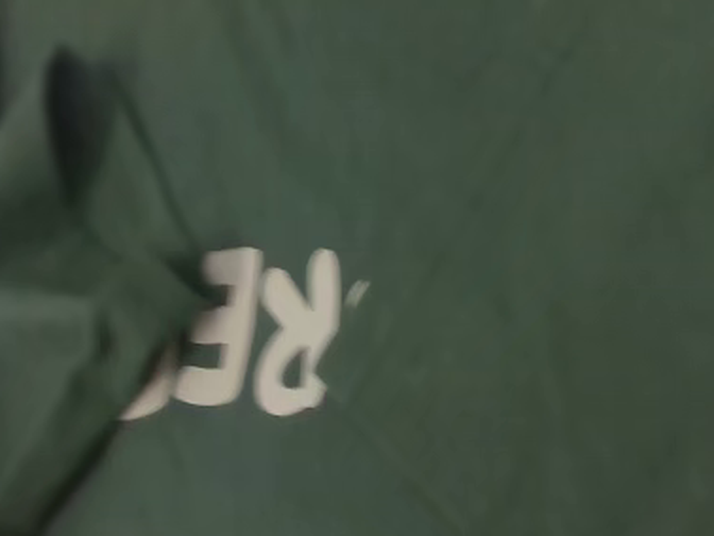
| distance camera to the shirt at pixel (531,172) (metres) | 0.30 |
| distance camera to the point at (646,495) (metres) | 0.25 |
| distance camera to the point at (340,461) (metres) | 0.32 |
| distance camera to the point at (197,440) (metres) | 0.38 |
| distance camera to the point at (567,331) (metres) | 0.28 |
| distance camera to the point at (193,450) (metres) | 0.38 |
